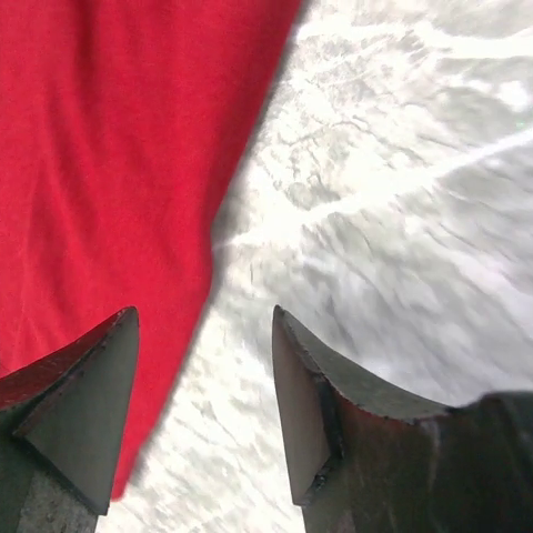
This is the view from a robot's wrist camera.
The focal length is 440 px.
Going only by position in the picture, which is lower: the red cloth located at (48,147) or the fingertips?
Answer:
The fingertips
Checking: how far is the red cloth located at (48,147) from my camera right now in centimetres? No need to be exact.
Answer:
19 centimeters
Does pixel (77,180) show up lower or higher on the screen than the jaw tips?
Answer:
Higher
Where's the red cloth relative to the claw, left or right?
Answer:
Left
